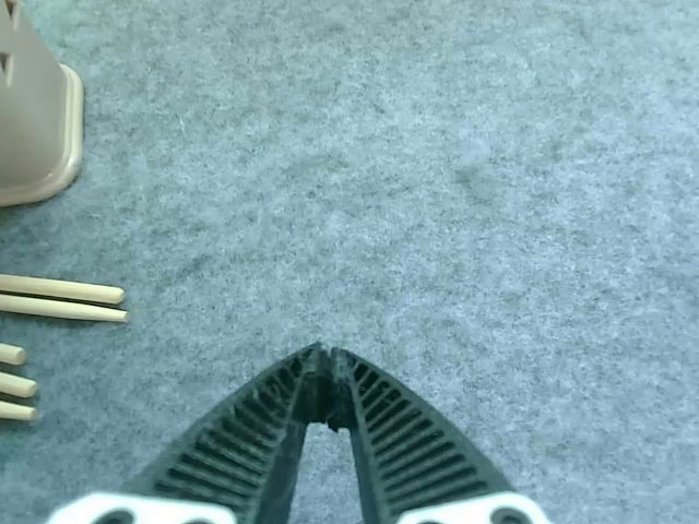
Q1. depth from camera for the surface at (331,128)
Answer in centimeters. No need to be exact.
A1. Approx. 21 cm

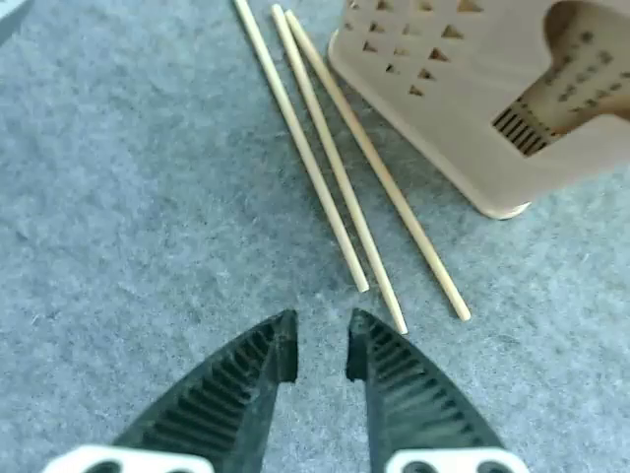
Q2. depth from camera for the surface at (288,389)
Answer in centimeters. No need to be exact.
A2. Approx. 22 cm

